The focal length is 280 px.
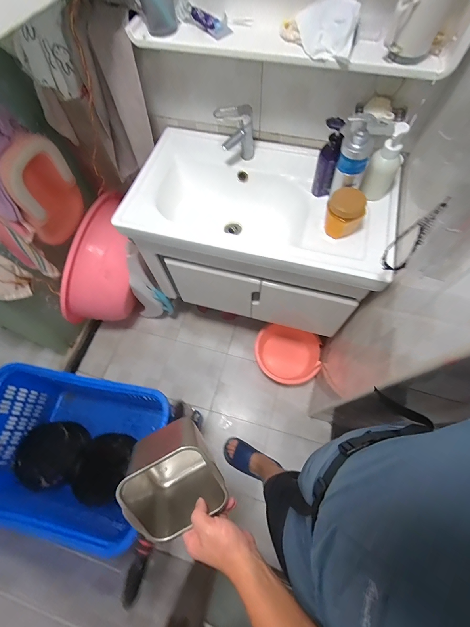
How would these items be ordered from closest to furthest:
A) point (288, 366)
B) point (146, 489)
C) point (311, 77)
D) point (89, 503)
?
point (146, 489)
point (311, 77)
point (89, 503)
point (288, 366)

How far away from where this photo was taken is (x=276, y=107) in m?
0.865

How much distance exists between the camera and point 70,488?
1.009 m

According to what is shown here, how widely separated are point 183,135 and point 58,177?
49.5 cm

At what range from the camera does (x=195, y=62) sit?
0.822m

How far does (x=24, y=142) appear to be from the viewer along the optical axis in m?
0.875

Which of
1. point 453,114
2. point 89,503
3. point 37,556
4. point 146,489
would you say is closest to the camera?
point 146,489

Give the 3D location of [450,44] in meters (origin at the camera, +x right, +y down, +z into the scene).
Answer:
(0.484, -0.605, 0.630)

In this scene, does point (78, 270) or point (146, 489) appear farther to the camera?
point (78, 270)

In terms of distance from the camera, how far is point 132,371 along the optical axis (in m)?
1.394

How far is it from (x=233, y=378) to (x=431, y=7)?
4.251ft

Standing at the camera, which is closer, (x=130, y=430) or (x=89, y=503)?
(x=89, y=503)

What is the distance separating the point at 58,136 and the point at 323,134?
103.3 centimetres

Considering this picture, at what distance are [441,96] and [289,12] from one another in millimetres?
393

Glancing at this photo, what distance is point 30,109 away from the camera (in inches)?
40.57

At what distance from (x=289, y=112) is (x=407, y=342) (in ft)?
2.493

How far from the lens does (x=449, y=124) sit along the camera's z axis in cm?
70.7

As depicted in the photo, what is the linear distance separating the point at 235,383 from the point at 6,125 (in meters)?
1.267

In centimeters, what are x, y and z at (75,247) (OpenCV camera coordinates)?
(-63.5, -26.1, 111.6)

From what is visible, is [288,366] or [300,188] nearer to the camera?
[300,188]

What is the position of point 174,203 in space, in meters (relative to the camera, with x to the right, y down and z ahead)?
(-0.218, -0.395, 1.007)

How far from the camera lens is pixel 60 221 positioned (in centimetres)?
112.4

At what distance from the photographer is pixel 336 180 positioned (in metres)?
0.774
